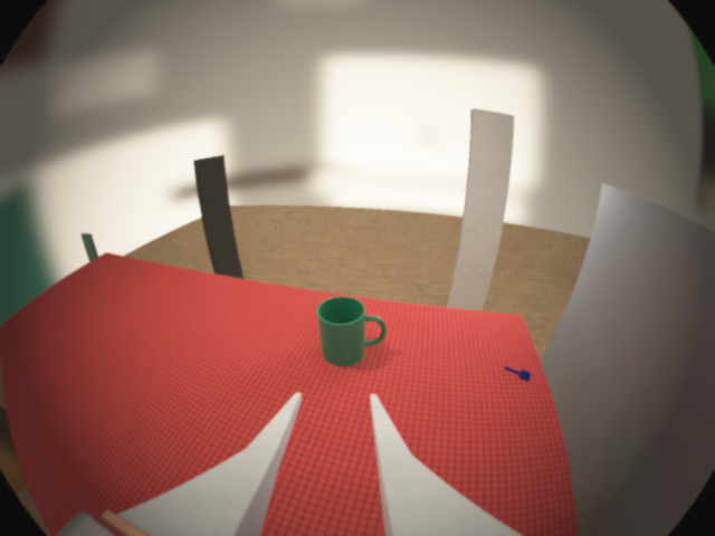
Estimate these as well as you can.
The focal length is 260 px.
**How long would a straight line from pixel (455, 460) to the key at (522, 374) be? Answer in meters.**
0.212 m

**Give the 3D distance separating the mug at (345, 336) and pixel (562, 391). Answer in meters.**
0.550 m

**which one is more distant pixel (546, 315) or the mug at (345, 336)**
pixel (546, 315)

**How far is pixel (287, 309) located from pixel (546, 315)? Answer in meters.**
2.216 m

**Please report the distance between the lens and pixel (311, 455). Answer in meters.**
0.270 m

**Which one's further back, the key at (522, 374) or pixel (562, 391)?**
pixel (562, 391)

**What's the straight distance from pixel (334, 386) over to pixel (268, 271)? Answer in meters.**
2.346 m

